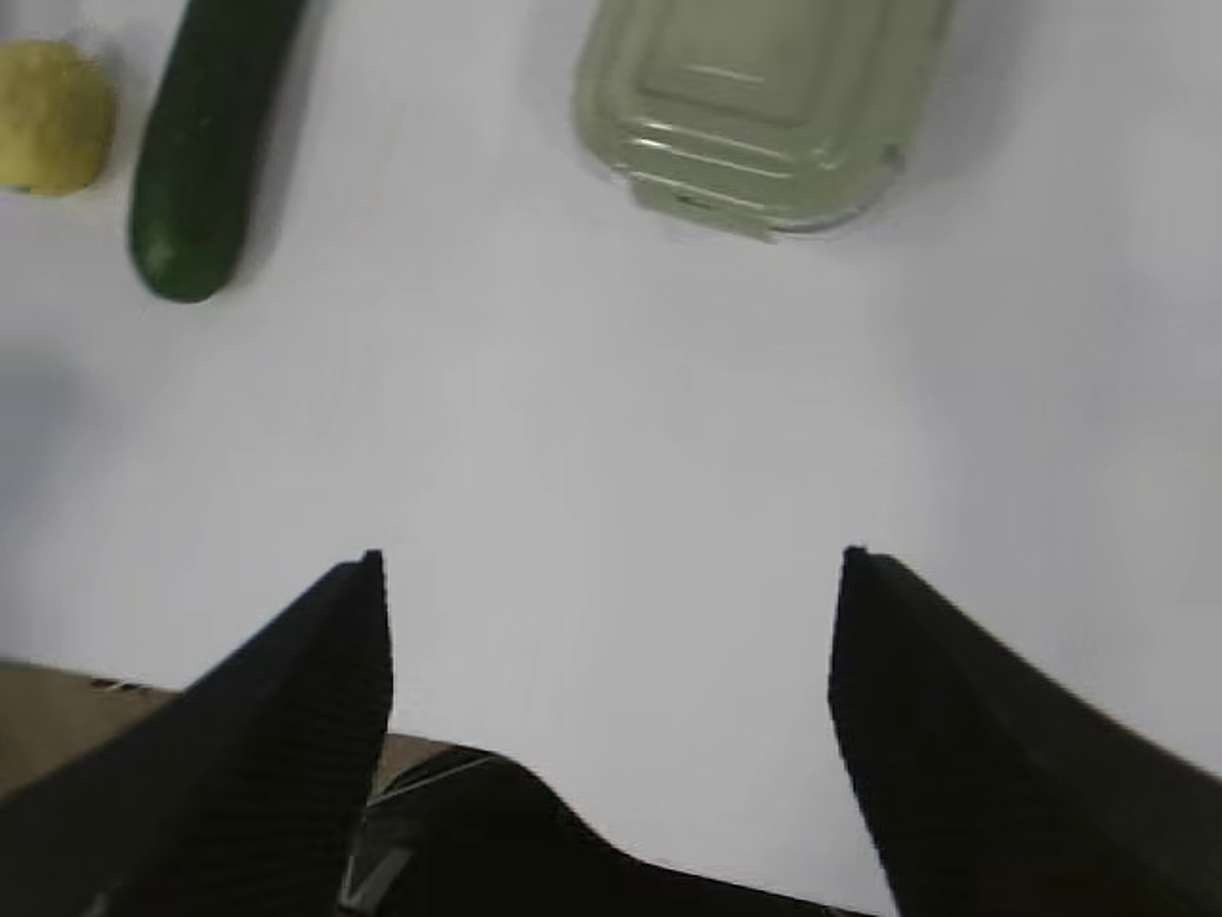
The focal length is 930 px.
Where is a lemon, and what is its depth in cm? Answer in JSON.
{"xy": [58, 96], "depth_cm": 40.3}
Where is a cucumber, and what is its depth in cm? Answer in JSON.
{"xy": [197, 167], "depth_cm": 37.4}
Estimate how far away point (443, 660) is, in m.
0.35
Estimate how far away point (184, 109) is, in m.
0.38
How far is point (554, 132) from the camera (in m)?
0.37
